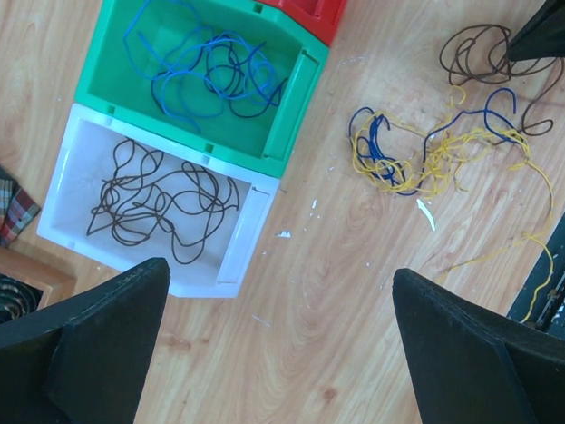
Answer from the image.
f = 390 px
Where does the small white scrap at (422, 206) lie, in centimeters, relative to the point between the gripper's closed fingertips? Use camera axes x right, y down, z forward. (13.5, -3.3, 22.2)
